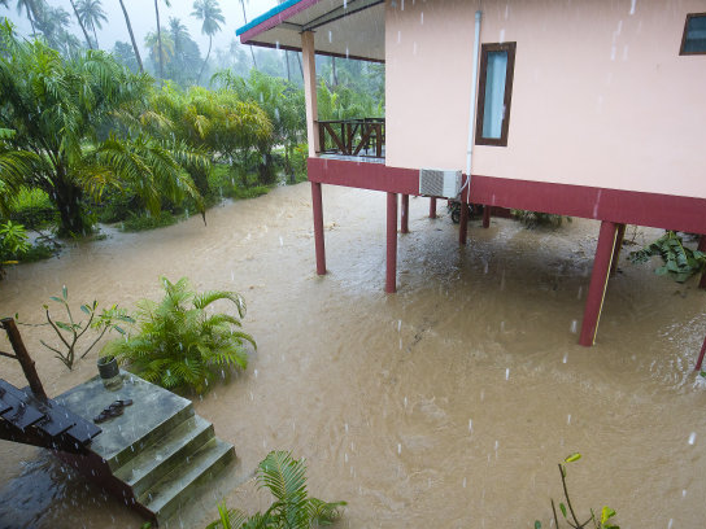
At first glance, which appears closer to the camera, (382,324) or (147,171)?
(382,324)

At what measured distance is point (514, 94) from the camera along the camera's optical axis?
580 centimetres

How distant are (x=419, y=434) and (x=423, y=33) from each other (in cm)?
605

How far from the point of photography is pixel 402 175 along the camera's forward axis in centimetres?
733

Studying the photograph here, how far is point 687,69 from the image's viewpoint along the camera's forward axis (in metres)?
4.58

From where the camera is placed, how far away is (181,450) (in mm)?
4463

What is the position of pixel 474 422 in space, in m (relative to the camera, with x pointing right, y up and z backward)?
(1.62, -2.11, -5.26)

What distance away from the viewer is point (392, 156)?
7.37 m

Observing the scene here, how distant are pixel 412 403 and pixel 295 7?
6.65 meters

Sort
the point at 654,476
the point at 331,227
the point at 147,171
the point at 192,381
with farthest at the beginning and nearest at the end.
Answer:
the point at 331,227 → the point at 147,171 → the point at 192,381 → the point at 654,476

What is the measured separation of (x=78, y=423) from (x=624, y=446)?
6127 mm

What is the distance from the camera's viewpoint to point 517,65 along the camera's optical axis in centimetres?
567

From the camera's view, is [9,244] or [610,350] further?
[9,244]

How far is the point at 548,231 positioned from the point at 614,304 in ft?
16.7

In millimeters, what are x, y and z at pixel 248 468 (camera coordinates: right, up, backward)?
(-1246, -2445, -4781)

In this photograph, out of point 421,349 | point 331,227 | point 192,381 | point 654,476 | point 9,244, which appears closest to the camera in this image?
point 654,476

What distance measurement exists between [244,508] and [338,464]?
1.12m

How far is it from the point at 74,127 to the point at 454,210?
36.2 ft

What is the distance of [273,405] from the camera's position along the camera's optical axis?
582 cm

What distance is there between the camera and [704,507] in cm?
393

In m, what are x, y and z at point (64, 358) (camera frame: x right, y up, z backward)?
(-4.74, -1.55, -6.66)

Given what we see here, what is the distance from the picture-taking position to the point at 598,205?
5588 millimetres

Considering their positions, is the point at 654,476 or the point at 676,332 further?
the point at 676,332
